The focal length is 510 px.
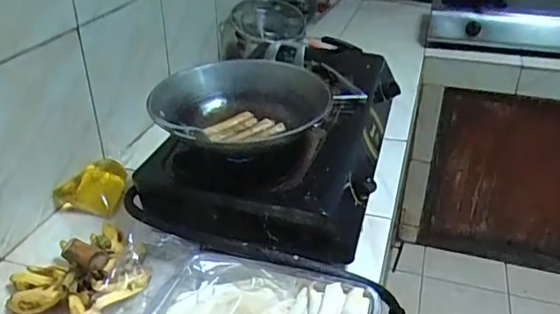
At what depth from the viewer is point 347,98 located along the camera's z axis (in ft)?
3.344

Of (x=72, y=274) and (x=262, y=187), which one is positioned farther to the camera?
(x=262, y=187)

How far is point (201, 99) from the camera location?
0.885 meters

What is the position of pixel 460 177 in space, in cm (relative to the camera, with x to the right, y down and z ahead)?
(64.9, 7.4, 183.5)

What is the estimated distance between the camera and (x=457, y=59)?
1.607m

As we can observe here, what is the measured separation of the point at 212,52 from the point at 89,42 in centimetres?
48.7

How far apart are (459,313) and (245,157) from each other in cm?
128.5

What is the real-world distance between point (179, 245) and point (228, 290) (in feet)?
0.351

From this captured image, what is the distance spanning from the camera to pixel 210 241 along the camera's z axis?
2.589 feet

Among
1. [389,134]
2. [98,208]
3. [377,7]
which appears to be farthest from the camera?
[377,7]

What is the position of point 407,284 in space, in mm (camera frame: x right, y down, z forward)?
(452, 452, 1806)

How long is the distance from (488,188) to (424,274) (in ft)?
1.264

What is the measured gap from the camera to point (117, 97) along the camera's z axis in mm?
1072

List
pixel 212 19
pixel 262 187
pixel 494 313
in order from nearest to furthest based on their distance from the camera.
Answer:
pixel 262 187 < pixel 212 19 < pixel 494 313

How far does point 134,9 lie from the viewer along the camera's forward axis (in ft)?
3.181

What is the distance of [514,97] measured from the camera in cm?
163.1

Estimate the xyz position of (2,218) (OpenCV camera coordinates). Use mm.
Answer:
(-433, 96, 797)

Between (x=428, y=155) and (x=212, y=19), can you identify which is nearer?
(x=212, y=19)

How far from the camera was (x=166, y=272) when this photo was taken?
79.5 centimetres

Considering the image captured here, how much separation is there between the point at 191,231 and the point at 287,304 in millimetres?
191

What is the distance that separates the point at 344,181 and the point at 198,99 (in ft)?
0.946

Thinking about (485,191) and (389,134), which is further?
(485,191)

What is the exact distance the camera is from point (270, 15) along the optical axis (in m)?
1.401
